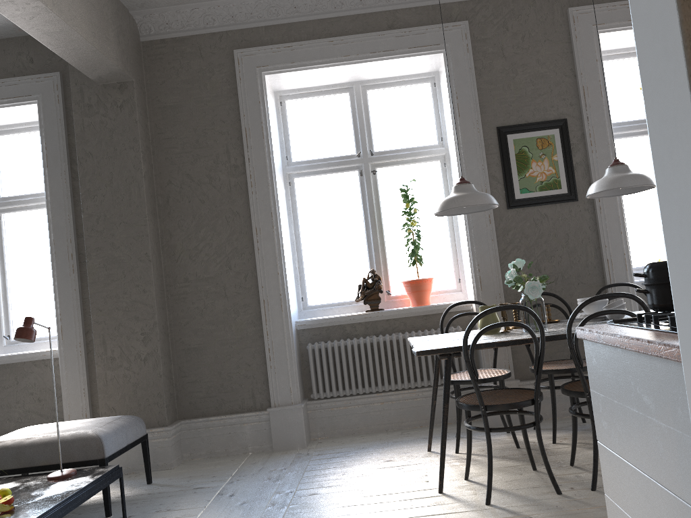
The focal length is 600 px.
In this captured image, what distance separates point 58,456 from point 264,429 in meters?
1.42

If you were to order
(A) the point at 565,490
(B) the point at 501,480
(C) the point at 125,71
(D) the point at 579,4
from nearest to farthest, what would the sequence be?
(A) the point at 565,490 < (B) the point at 501,480 < (C) the point at 125,71 < (D) the point at 579,4

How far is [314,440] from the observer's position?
4.50m

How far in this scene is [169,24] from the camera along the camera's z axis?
450cm

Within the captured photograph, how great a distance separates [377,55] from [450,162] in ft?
3.29

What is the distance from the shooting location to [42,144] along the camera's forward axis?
4.48 meters

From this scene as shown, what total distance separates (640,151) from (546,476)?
21.5ft

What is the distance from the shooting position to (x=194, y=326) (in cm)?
440

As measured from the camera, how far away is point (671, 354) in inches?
50.7

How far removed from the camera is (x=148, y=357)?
420 centimetres

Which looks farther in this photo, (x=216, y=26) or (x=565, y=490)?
(x=216, y=26)

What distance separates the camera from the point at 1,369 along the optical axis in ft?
15.2

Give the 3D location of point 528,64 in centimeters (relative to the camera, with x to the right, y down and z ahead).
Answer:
(117, -145, 445)

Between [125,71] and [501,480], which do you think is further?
[125,71]

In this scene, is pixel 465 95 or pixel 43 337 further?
pixel 43 337

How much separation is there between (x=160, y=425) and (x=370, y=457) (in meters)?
1.51

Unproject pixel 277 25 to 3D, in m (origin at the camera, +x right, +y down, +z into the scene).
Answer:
(-0.71, -1.76, 4.51)

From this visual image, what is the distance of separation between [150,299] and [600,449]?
3290 mm

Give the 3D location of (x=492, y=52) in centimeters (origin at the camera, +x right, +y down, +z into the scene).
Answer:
(90, -154, 446)

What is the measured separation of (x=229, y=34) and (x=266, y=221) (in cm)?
146

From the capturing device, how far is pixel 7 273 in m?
4.87

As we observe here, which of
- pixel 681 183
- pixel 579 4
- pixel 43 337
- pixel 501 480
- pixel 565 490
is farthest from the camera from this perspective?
pixel 43 337

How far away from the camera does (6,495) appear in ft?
8.99
